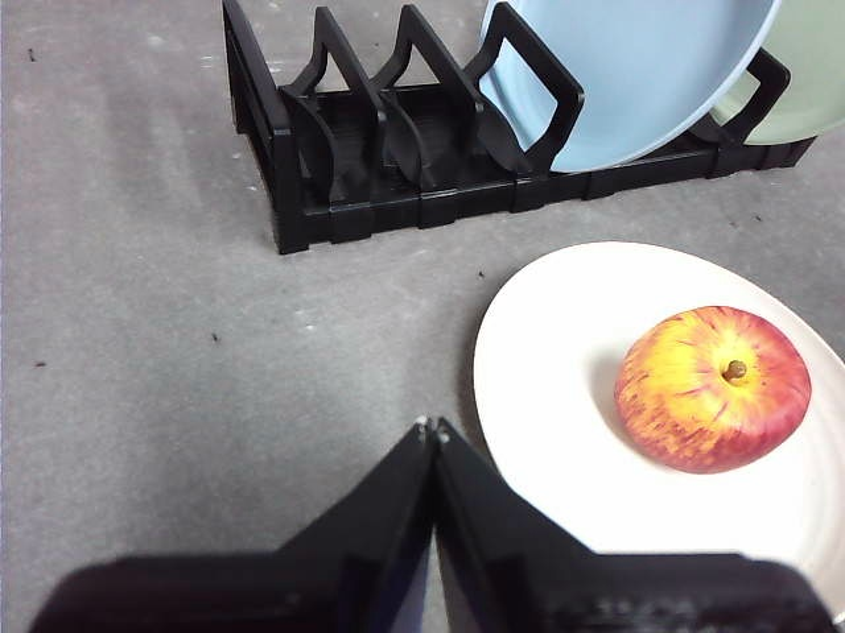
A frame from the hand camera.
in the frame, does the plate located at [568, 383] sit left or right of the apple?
left
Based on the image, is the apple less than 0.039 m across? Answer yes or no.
no
